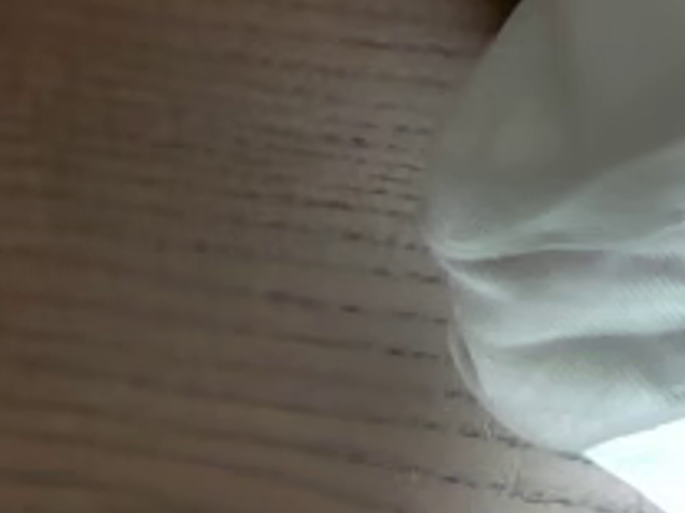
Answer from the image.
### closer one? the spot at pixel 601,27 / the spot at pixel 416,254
It's the spot at pixel 601,27.

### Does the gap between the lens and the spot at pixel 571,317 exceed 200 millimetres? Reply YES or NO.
NO

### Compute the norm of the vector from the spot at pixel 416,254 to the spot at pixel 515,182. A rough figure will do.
The distance is about 60 millimetres.

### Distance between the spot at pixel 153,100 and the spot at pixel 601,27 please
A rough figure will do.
Estimated: 83 millimetres.

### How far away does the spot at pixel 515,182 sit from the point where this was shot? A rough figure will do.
The spot at pixel 515,182 sits about 116 millimetres away.

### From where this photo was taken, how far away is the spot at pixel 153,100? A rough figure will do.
Somewhere near 175 millimetres.

